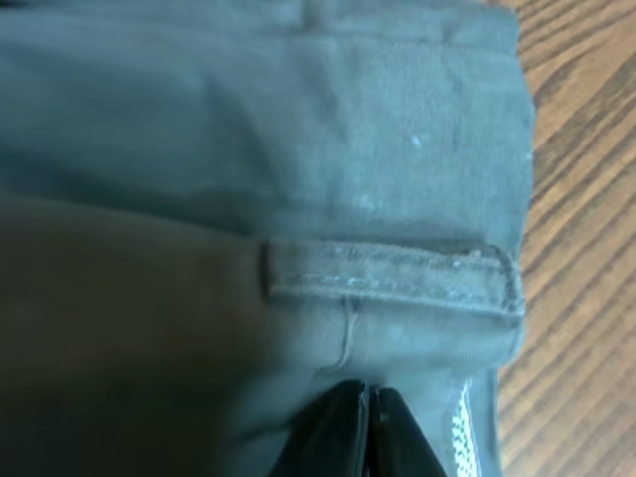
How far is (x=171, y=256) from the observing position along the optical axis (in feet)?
0.37

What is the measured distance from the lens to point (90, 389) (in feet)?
0.37

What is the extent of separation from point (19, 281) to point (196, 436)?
0.160ft

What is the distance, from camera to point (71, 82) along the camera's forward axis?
107 millimetres

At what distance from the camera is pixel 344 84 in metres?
0.12

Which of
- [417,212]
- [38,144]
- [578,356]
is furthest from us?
[578,356]

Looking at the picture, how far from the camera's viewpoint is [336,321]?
0.12 metres

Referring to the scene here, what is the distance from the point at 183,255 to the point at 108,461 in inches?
1.84

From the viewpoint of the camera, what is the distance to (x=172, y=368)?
114mm

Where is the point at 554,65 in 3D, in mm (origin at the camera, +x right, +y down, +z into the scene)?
(70, -51, 143)

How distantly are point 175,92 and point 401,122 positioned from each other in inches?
2.04

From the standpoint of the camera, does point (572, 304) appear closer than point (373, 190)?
No

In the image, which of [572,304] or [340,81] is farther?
[572,304]

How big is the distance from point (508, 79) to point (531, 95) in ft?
0.04

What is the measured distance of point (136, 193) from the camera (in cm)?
11.3

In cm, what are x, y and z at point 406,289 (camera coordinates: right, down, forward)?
(2.1, 1.2, 11.8)

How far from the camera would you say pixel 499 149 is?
0.440ft

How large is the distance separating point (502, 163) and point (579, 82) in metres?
0.04

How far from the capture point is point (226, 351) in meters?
0.11

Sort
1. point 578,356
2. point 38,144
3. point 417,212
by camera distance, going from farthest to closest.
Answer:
point 578,356, point 417,212, point 38,144

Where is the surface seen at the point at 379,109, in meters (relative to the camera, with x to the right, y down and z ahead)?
(0.015, -0.031, 0.122)

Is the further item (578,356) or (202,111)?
(578,356)

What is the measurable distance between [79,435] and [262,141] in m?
0.07
